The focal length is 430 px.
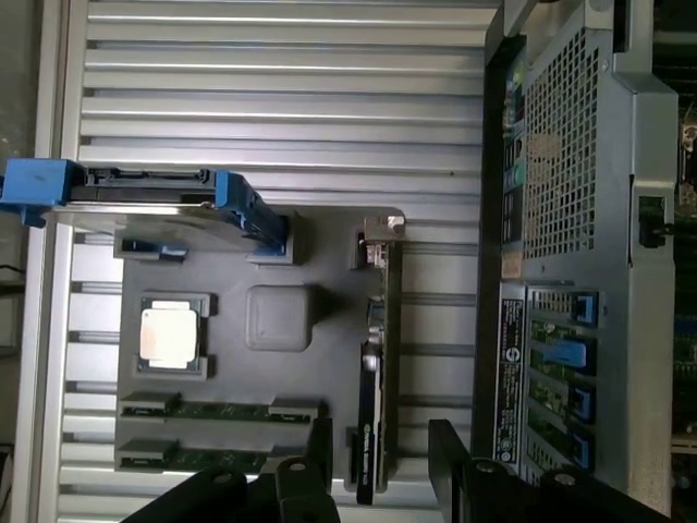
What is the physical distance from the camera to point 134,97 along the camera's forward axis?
0.35 m

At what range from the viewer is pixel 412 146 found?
13.39 inches

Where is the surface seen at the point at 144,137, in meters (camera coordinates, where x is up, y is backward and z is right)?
(0.105, -0.347, -0.166)

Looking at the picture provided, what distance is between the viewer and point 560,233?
22.4cm

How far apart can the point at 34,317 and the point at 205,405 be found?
15.9 centimetres

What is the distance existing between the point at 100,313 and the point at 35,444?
4.67 inches

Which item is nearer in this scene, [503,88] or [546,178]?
[546,178]

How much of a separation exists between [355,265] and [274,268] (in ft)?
0.24

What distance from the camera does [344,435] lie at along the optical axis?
325 mm

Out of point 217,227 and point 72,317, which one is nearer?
point 217,227

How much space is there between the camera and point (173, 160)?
346mm

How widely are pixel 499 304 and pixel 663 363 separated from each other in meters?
0.16

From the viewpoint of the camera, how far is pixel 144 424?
1.073 feet

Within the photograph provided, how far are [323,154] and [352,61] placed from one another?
79mm

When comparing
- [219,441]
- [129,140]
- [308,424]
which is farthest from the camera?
[129,140]

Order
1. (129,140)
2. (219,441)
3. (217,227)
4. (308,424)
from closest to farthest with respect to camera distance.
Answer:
(217,227), (308,424), (219,441), (129,140)

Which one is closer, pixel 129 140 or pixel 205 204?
pixel 205 204

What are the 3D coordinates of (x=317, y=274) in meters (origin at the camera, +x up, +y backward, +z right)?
(-0.006, -0.332, -0.023)

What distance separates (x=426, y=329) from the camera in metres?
0.33

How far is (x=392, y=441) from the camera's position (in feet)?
1.05

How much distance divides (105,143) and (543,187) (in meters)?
0.33

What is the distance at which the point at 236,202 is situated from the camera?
18.1cm

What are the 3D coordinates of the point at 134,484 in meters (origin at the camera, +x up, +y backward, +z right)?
(-0.172, -0.335, -0.168)
